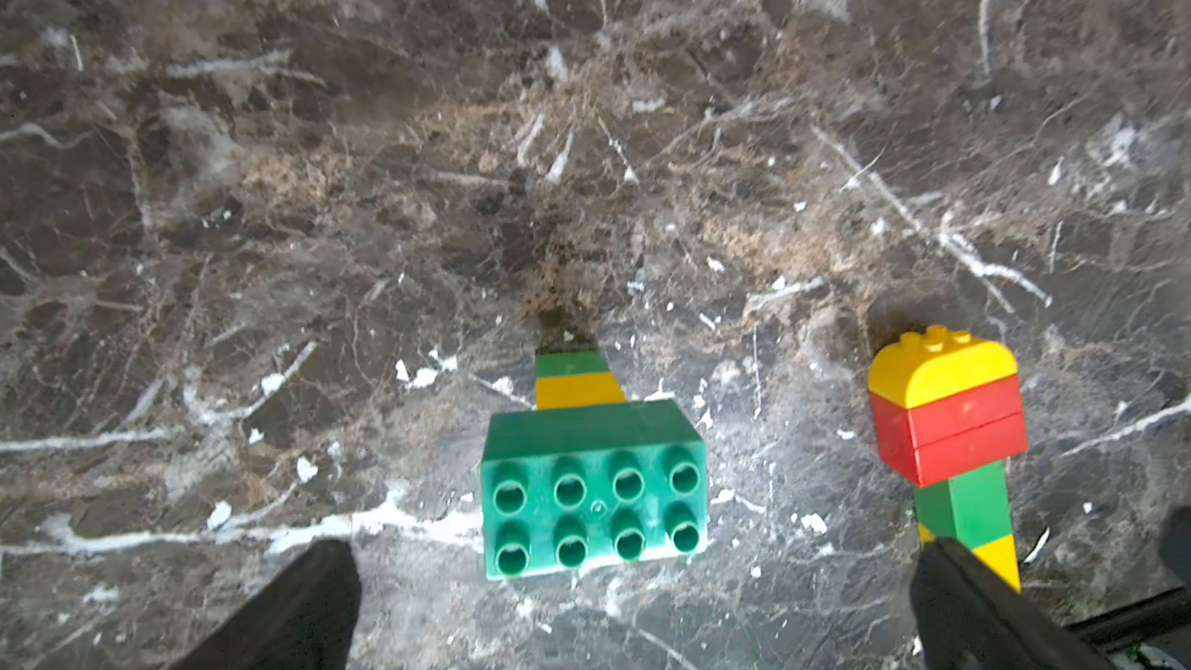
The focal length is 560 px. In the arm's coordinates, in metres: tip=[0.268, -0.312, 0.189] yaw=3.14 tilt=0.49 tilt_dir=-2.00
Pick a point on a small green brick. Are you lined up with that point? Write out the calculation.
Small green brick: at (557, 365)
Spot straight below the gripper: (580, 435)
Error right in the image ≈ 0.001 m
Error up in the image ≈ 0.001 m
Image right, in the arm's axes = (cos(yaw), sin(yaw)) = (cos(3.14), sin(3.14)) = (-1.000, 0.002)
Image up, in the arm's axes = (-sin(yaw), cos(yaw)) = (-0.002, -1.000)
Move = error right × image right + error up × image up = 0.001 × (-1.000, 0.002) + 0.001 × (-0.002, -1.000) = (-0.001, -0.001) m
Target = tip + move = (0.268, -0.312) + (-0.001, -0.001) = (0.267, -0.313) m
Length of the move = √((-0.001)² + (-0.001)²) = 0.001 m
Lined up (within 0.02 m)? 0.001 < 0.02, so yes
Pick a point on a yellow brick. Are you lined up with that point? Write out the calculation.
Yellow brick: at (601, 385)
Spot straight below the gripper: (580, 435)
Error right in the image ≈ 0.015 m
Error up in the image ≈ -0.001 m
Image right, in the arm's axes = (cos(yaw), sin(yaw)) = (cos(3.14), sin(3.14)) = (-1.000, 0.002)
Image up, in the arm's axes = (-sin(yaw), cos(yaw)) = (-0.002, -1.000)
Move = error right × image right + error up × image up = 0.015 × (-1.000, 0.002) + (-0.001) × (-0.002, -1.000) = (-0.015, 0.001) m
Target = tip + move = (0.268, -0.312) + (-0.015, 0.001) = (0.253, -0.311) m
Length of the move = √((-0.015)² + 0.001²) = 0.015 m
Lined up (within 0.02 m)? 0.015 < 0.02, so yes
